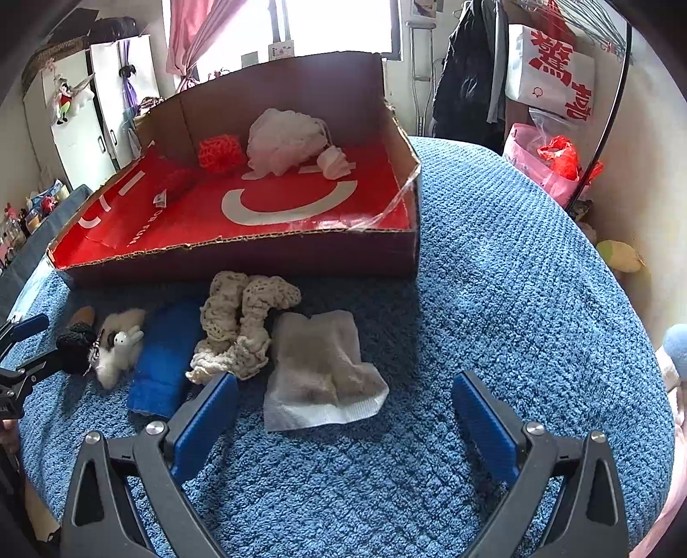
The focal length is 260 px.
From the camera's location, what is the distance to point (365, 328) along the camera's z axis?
13.3 centimetres

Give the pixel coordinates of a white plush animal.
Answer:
(118, 344)

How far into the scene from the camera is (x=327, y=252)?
12.9cm

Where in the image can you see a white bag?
[552,73]

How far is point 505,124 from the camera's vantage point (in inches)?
28.42

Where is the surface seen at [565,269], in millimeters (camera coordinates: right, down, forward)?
(170, -22, 149)

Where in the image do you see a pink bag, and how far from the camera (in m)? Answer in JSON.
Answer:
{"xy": [543, 165], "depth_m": 0.479}

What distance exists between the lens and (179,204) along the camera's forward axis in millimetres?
250

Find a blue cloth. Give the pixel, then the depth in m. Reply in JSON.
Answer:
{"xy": [165, 359], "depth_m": 0.114}

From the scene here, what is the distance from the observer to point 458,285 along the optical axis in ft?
0.492

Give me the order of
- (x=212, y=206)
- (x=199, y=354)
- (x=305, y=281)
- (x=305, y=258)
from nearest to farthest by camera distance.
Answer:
(x=199, y=354) → (x=305, y=258) → (x=305, y=281) → (x=212, y=206)

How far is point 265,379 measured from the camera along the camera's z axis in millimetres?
118

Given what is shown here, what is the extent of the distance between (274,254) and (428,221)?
124 millimetres

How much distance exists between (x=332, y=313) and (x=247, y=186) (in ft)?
0.663

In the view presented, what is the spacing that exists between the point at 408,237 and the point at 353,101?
26.3 cm

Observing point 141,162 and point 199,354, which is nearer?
point 199,354

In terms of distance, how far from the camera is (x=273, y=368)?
0.398 feet

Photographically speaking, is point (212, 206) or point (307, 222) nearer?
point (307, 222)

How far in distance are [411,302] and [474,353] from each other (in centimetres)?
4.4

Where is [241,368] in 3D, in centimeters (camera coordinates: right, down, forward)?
(-4.6, 3.1, 10.8)

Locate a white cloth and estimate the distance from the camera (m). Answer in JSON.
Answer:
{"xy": [322, 371], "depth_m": 0.109}

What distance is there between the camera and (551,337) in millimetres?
116

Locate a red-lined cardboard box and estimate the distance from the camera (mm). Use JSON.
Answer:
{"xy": [241, 260], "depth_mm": 134}
